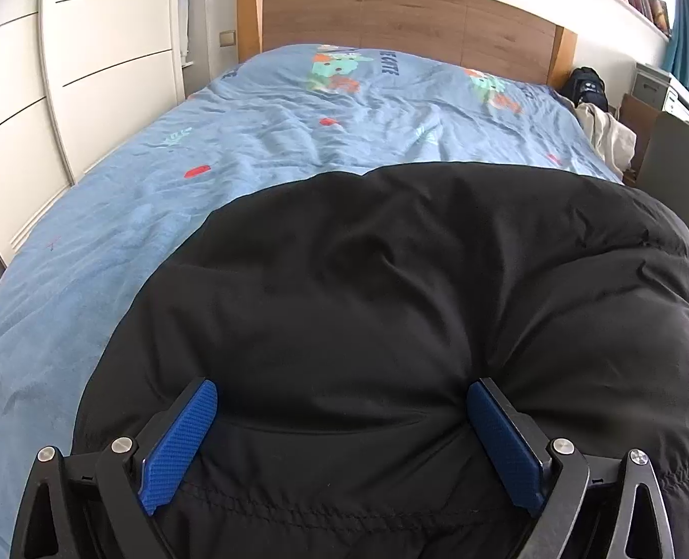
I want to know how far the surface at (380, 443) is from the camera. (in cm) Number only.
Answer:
9.6
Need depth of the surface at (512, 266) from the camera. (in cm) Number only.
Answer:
11.8
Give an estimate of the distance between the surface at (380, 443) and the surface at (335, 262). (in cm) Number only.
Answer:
7.1
